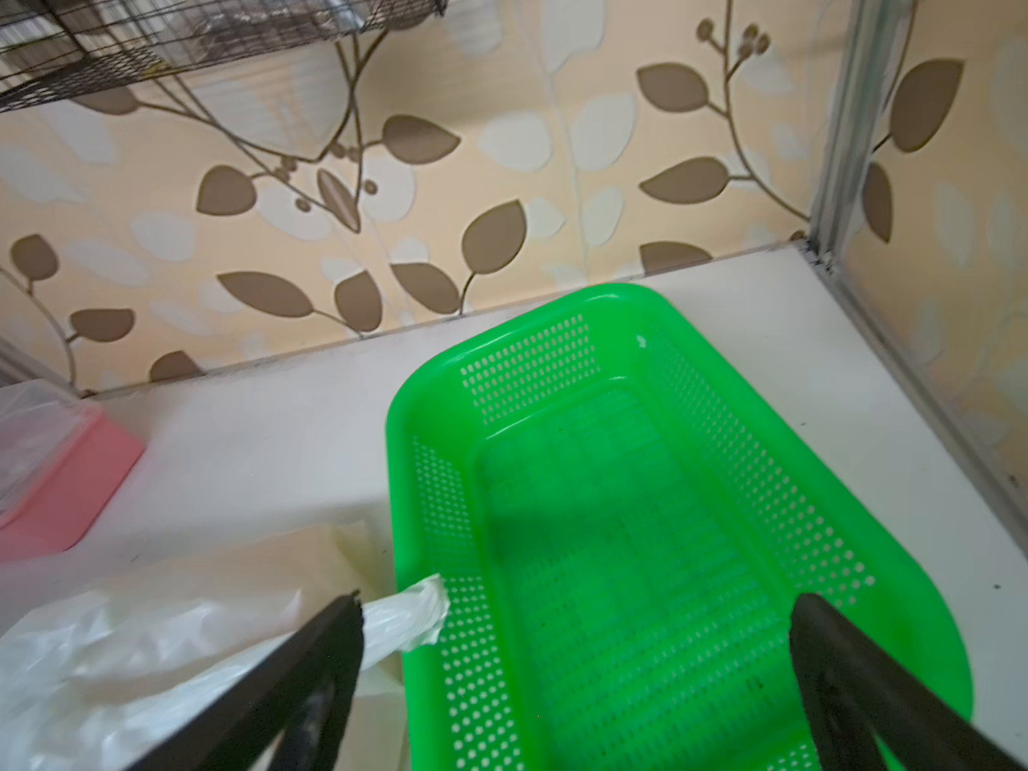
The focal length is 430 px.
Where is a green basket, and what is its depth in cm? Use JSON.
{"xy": [623, 512], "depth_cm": 37.3}
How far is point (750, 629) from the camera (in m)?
0.299
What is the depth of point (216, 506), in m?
0.489
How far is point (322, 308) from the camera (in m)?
0.605
